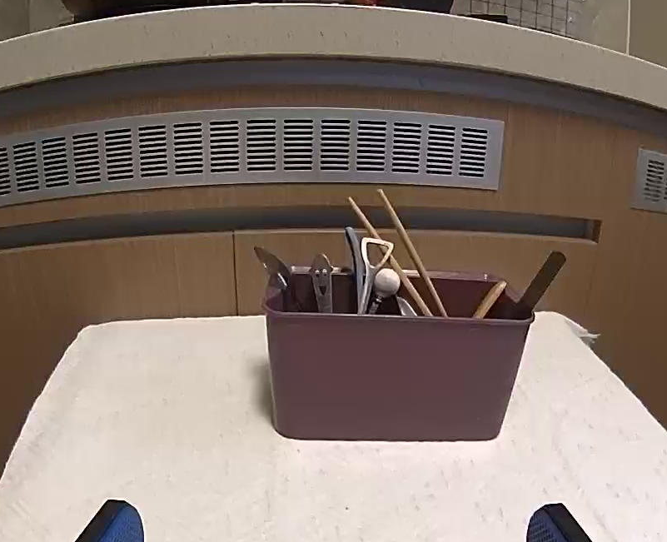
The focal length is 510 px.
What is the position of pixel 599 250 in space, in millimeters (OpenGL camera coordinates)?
(337, 38, -591)

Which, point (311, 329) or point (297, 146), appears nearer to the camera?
point (311, 329)

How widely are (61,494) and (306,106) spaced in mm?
413

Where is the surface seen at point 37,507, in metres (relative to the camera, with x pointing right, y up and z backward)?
(-0.200, -0.149, -0.274)

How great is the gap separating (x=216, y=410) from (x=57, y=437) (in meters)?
0.13

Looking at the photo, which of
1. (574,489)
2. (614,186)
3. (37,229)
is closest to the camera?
(574,489)

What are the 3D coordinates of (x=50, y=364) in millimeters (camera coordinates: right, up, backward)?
(-354, -104, -562)

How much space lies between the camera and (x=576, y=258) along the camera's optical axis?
591 millimetres

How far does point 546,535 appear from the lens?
0.09 metres

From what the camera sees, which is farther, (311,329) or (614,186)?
(614,186)

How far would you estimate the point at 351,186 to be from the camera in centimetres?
53.7

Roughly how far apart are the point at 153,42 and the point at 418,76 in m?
0.27

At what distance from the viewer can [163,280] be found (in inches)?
21.58

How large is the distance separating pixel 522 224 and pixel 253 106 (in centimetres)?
33.0

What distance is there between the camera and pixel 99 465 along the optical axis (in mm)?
321

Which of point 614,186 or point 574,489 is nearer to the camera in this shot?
point 574,489

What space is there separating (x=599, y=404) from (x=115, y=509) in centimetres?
43.6

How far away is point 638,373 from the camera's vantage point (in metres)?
0.67

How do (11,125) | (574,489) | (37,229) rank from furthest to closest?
(37,229)
(11,125)
(574,489)

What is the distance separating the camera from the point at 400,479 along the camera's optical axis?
12.80 inches

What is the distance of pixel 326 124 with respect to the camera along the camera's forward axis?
0.51m

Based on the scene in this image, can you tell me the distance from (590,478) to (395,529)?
160mm

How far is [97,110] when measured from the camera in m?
0.48
